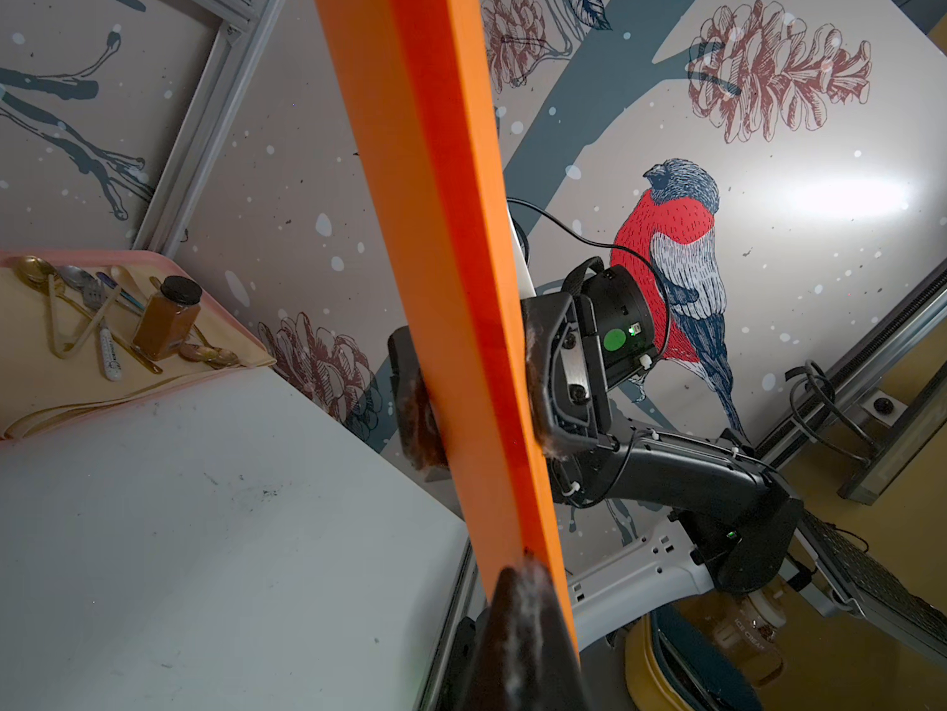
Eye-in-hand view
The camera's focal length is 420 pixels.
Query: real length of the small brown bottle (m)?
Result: 0.116
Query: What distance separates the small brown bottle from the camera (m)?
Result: 0.550
